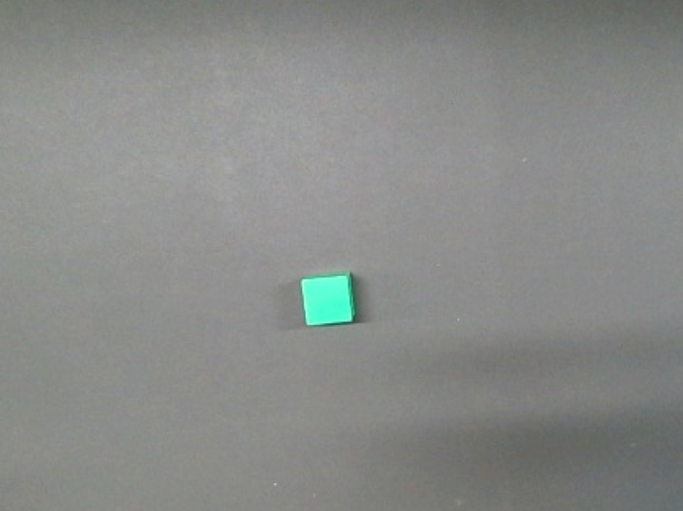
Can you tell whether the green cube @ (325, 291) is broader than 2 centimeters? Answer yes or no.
Yes
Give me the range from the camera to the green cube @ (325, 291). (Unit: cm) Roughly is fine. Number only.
50
